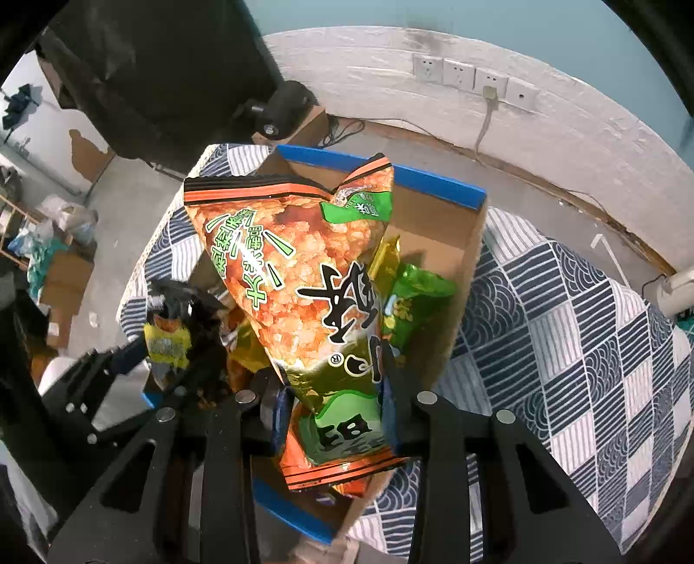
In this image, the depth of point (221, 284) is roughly 261mm.
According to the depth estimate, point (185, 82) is 522mm from the camera.
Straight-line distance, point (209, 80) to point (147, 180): 956mm.
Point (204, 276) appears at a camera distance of 246mm.
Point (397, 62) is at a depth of 542mm.
